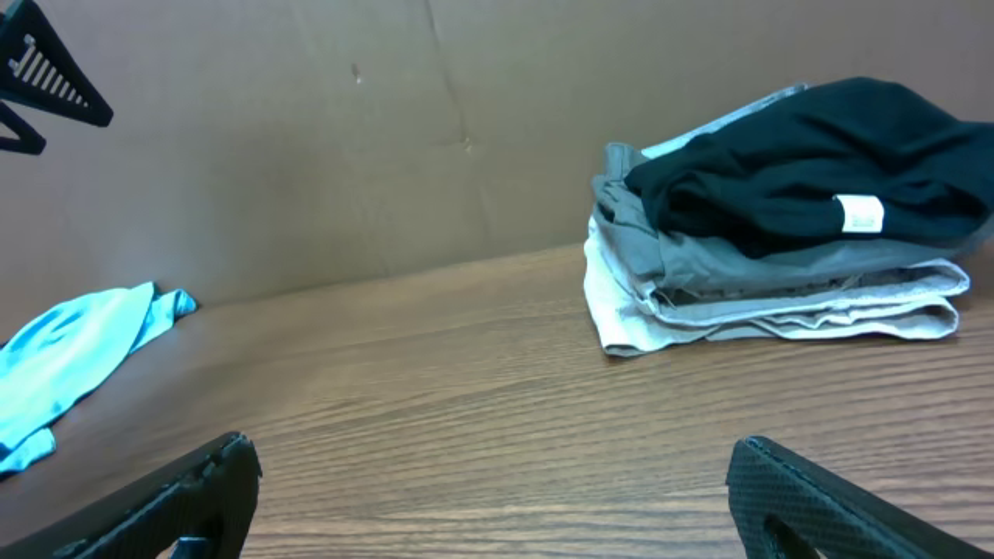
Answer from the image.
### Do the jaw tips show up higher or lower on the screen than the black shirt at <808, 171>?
lower

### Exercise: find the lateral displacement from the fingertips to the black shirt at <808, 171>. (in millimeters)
241 to the right

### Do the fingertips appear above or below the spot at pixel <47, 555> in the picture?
above

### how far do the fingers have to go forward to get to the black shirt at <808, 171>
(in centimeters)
31.4

